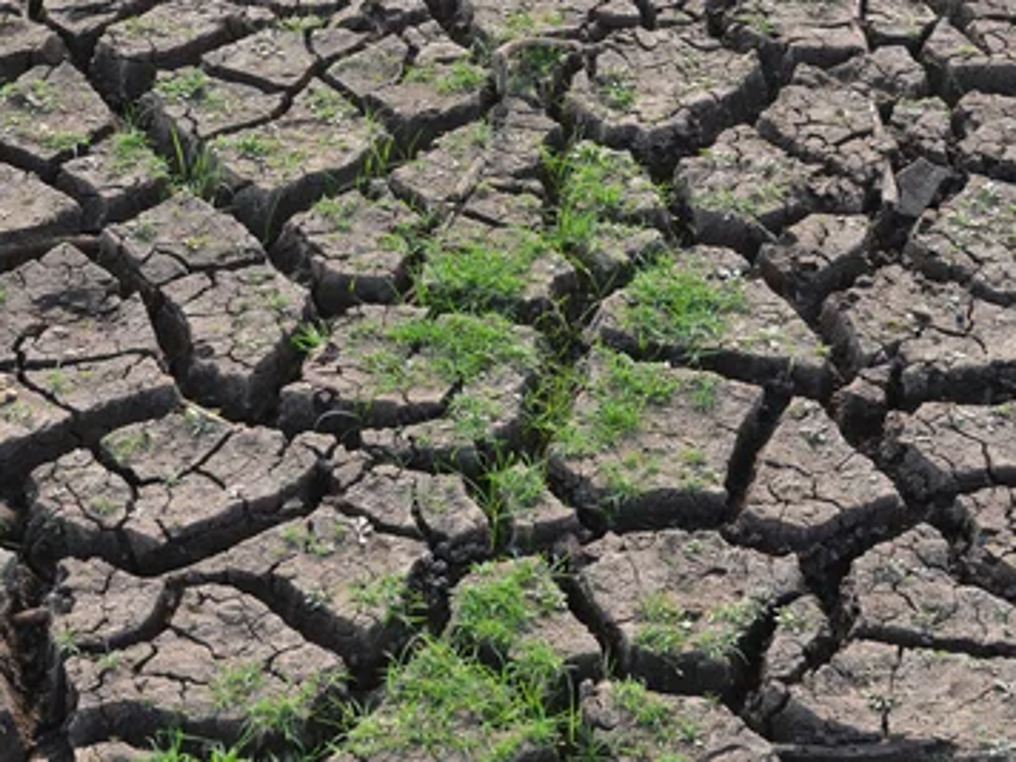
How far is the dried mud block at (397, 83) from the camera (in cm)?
517.2
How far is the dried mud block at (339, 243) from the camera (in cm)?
469.9
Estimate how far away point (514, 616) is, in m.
3.900
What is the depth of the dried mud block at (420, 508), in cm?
410.5
